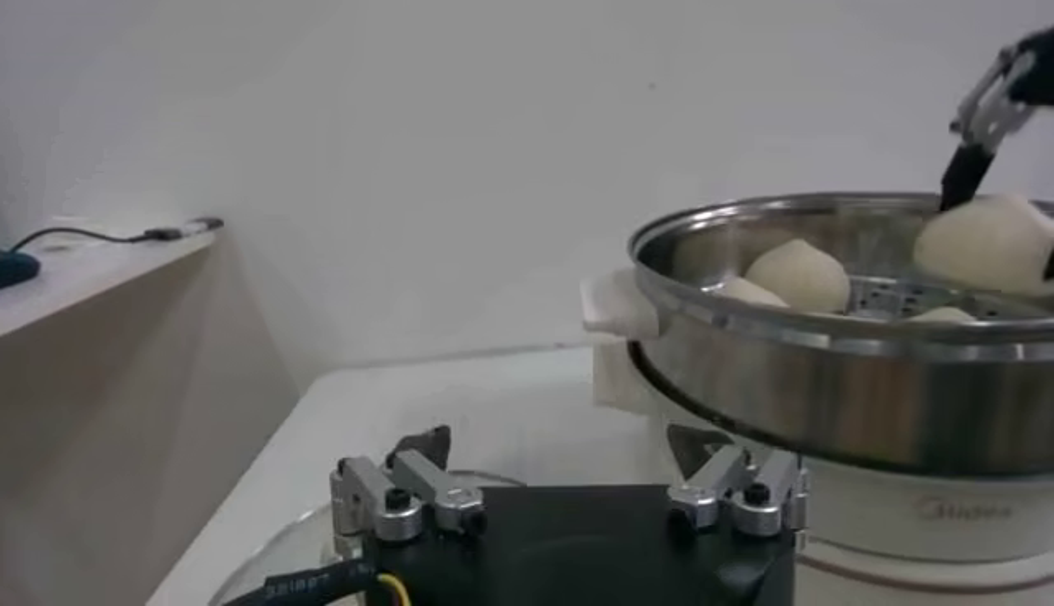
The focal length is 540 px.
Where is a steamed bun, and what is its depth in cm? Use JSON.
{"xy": [796, 270], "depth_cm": 40.2}
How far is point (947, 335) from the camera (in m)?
0.212
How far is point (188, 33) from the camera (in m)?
0.597
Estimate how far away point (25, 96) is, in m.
0.616
